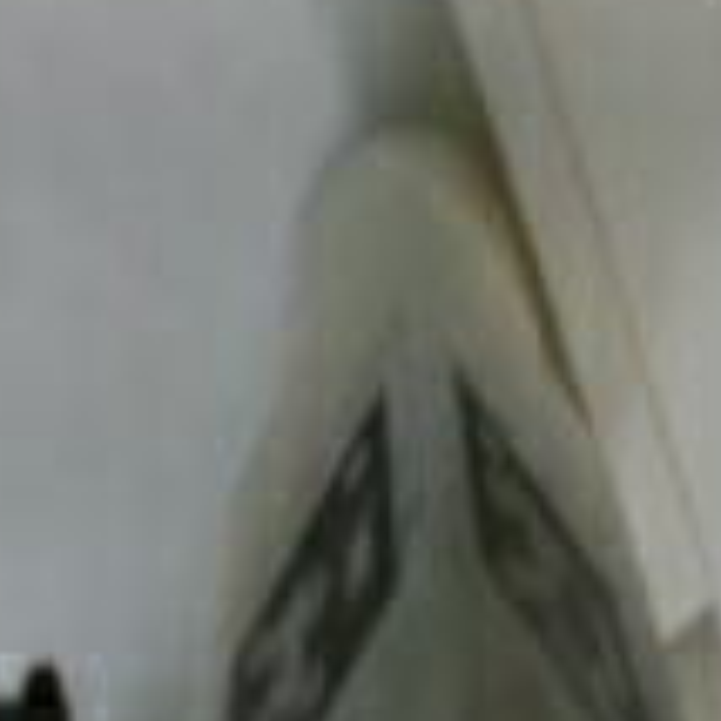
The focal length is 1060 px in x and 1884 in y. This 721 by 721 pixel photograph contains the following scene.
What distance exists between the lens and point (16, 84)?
5.40 inches

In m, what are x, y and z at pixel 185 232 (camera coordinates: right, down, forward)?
(-0.023, -0.010, 0.141)

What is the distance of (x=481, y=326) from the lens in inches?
4.07

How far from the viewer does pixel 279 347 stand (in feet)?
0.454

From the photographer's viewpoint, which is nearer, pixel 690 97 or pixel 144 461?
pixel 690 97

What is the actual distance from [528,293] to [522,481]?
3.2 centimetres

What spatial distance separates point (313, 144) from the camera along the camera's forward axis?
13.9 cm

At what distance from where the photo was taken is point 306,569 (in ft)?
0.301

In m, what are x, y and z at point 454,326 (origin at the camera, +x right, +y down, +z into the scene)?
(0.009, -0.002, 0.101)

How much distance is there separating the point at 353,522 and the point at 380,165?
0.048m

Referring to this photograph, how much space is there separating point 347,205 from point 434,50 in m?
0.017

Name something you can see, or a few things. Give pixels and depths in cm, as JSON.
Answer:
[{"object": "leg", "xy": [387, 616], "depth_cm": 7.8}]

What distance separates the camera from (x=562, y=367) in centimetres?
12.1

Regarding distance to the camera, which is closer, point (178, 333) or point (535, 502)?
point (535, 502)

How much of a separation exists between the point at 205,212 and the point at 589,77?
0.177 feet

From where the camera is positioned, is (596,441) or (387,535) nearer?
(387,535)

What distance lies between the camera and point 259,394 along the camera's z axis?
0.145 metres

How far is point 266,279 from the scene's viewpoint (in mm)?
143
